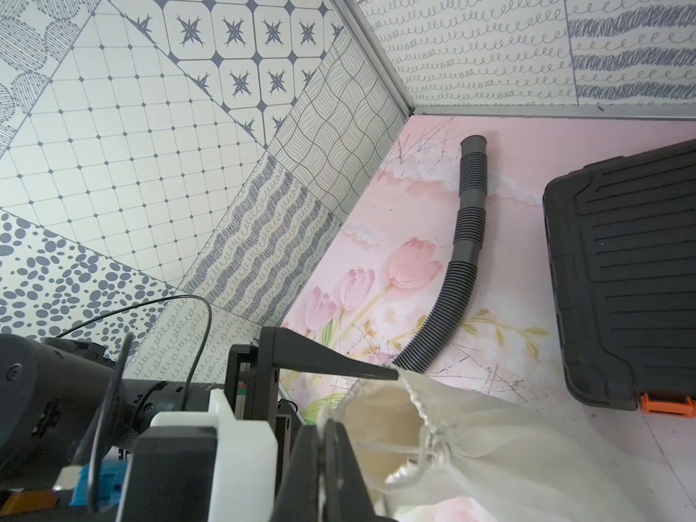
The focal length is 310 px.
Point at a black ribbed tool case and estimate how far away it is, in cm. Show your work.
Location: (657, 299)
Edge pixels: (651, 151), (651, 412)
Apparent span = 412 - 151 = 261 px
Actual span ≈ 27.6 cm
Depth = focal length · actual span / apparent span = 310 · 27.6 / 261 = 32.8 cm
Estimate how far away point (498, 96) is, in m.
0.629
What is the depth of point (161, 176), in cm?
59.8
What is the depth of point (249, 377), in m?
0.181
